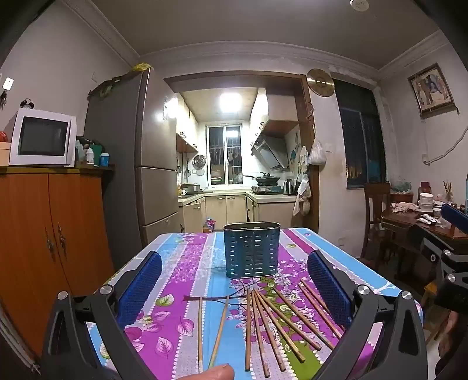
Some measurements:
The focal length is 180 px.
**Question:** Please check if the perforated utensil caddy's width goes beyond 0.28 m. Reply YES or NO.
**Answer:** NO

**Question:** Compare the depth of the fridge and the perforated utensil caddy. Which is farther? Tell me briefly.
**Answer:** The fridge, by depth.

